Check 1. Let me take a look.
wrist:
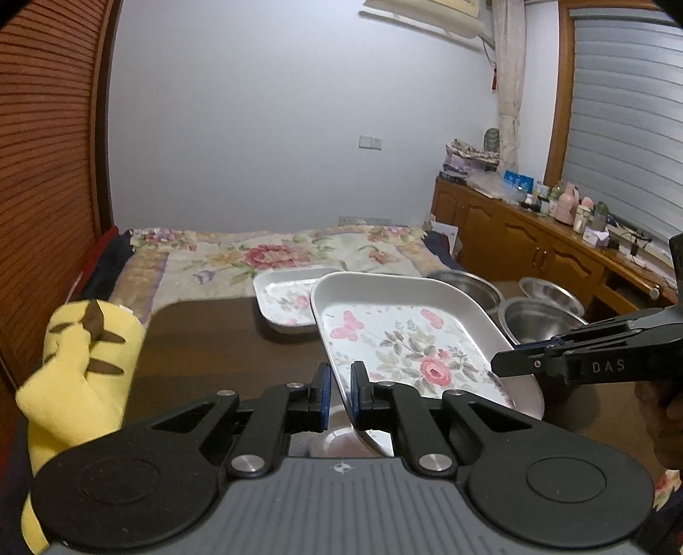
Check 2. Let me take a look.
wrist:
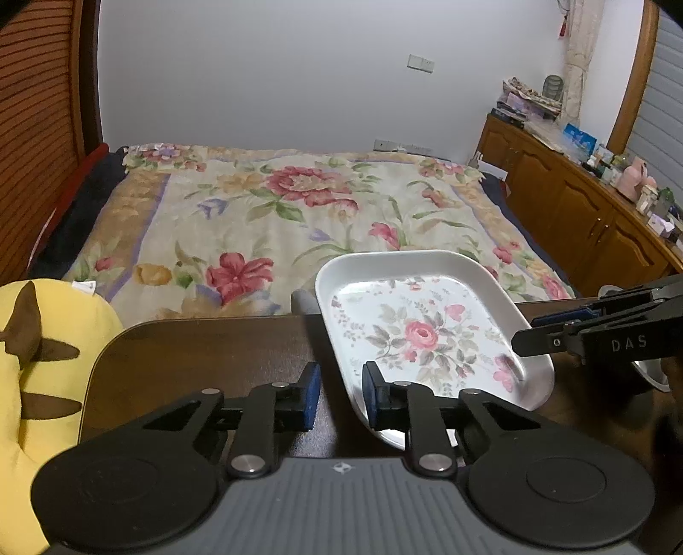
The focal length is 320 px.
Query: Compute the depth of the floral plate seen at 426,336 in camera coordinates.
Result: 20.7 centimetres.
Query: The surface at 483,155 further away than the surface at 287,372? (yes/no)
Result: Yes.
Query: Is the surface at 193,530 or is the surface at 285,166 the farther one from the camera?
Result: The surface at 285,166.
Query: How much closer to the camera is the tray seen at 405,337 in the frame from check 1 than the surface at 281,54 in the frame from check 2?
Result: 108.8 centimetres.
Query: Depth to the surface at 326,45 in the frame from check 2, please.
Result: 130.8 centimetres.
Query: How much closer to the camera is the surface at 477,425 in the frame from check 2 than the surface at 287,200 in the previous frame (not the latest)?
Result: 197.9 centimetres.
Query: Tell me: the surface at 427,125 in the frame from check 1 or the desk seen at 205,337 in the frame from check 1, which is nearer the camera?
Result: The desk seen at 205,337 in the frame from check 1.
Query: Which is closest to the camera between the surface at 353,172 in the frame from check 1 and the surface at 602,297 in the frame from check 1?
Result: The surface at 602,297 in the frame from check 1.
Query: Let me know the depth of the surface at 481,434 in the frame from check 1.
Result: 6.9 centimetres.
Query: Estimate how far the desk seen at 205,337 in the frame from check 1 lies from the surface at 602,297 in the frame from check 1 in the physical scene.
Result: 148.6 centimetres.
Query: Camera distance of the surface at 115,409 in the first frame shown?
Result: 34.0 centimetres.
